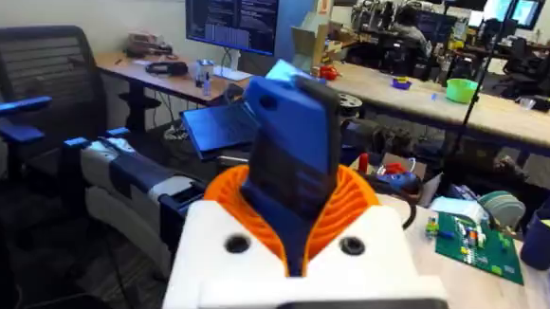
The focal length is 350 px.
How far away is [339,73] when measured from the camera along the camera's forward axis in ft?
8.303

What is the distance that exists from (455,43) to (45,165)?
506.9 cm

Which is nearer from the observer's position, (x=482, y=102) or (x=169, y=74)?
(x=169, y=74)

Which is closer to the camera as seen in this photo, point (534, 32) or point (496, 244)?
point (496, 244)

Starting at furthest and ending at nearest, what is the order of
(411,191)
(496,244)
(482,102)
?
(482,102), (411,191), (496,244)

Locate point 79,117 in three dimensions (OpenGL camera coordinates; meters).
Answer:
(-1.003, 0.193, -1.799)

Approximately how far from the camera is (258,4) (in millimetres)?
1825

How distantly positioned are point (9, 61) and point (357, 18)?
4625 mm

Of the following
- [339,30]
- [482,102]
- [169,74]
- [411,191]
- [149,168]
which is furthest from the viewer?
[339,30]

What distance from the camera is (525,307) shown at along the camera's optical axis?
1.906 ft

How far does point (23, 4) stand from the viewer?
1.856m

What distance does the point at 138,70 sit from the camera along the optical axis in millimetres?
1923

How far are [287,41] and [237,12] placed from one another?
3.059ft

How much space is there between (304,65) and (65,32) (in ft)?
4.666

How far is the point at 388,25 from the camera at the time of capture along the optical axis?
4406 millimetres

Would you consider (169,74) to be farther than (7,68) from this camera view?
Yes

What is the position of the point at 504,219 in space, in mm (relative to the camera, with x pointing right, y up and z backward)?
(642, -182, -959)

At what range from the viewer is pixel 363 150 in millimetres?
2701

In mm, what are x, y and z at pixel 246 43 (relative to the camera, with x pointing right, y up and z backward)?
(-161, 624, -1929)

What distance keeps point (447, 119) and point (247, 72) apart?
128.7 centimetres

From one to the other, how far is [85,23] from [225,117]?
1.556 metres

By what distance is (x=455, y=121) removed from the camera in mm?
1918

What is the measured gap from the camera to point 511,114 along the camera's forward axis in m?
2.157
